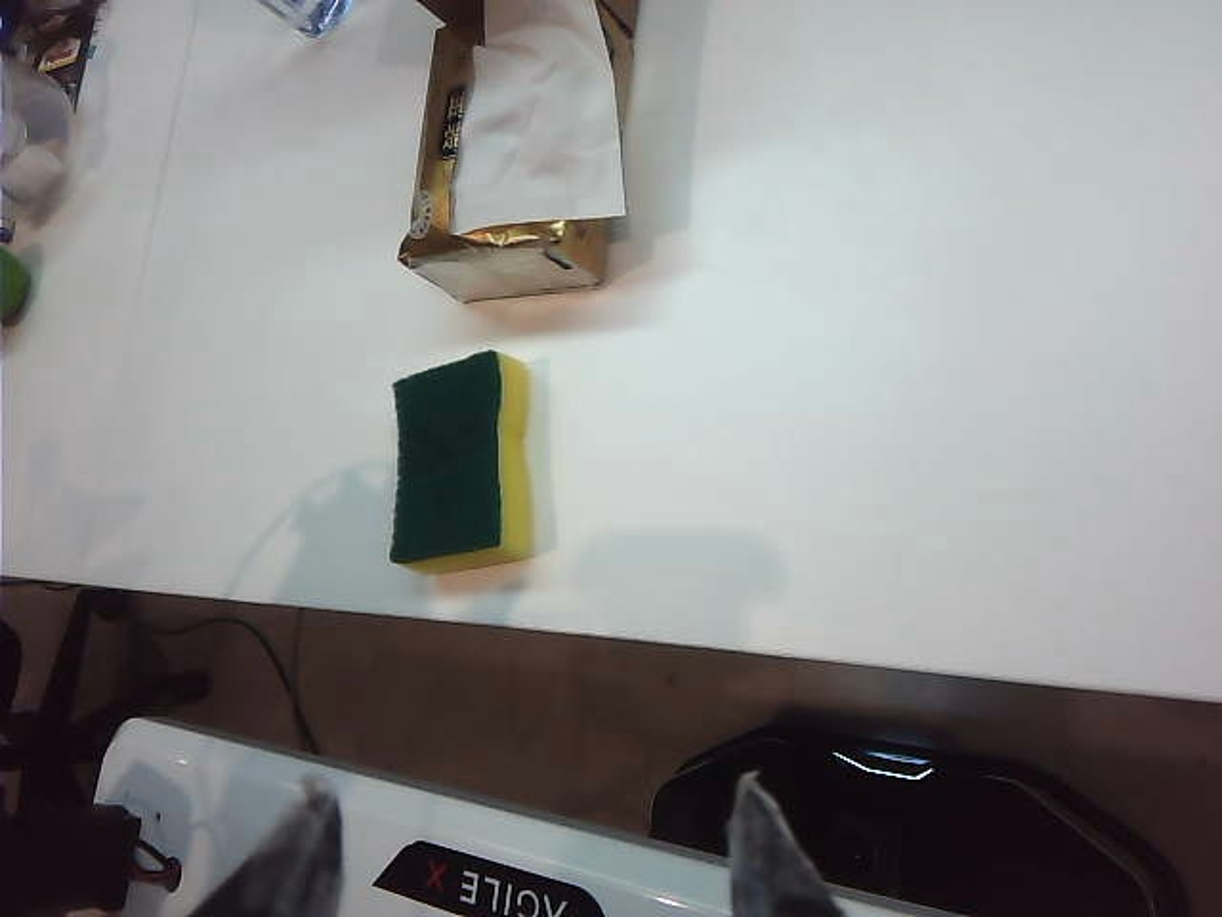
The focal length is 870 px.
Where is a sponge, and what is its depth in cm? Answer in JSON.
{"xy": [464, 482], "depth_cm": 43.1}
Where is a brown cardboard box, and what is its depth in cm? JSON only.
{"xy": [520, 258], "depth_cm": 42.6}
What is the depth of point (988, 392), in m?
0.336
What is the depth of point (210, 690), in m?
1.733
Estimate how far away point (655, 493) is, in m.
0.406
